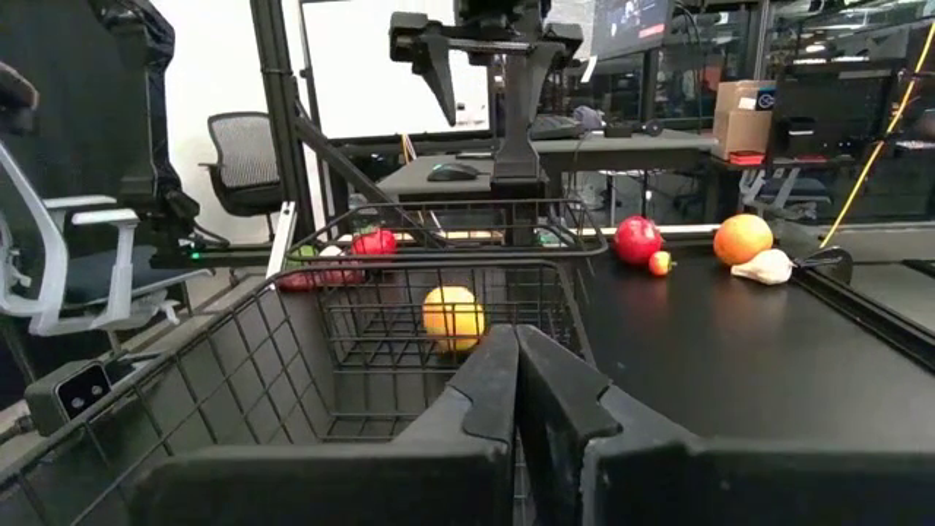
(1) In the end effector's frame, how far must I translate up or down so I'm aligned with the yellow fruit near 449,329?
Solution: Down 6.7 inches
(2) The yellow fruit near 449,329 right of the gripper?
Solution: No
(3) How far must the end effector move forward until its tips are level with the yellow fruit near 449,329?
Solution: 12.7 inches
